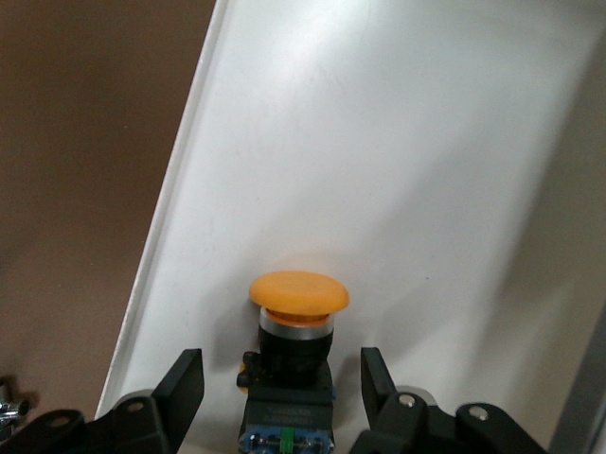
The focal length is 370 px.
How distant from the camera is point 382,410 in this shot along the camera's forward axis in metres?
0.108

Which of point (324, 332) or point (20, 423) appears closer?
point (324, 332)

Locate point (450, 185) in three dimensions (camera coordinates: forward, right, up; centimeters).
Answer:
(16.0, 6.3, 1.9)

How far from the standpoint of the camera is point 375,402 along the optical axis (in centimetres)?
12.2

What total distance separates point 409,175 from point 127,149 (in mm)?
309

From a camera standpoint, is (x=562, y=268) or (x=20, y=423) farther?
(x=20, y=423)

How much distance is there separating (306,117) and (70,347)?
1.275ft

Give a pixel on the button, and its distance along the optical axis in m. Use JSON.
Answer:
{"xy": [292, 363], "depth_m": 0.140}

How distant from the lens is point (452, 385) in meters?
0.173

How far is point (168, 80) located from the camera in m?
0.357

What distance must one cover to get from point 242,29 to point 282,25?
1.6cm

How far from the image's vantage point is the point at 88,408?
0.398 metres

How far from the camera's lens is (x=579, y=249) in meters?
0.163

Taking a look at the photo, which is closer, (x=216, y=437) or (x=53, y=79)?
(x=216, y=437)

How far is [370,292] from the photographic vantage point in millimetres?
166

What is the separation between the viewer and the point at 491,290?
0.545 feet

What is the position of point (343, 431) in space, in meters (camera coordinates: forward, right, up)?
(0.176, 0.018, -0.099)

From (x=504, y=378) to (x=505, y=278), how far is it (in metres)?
0.049
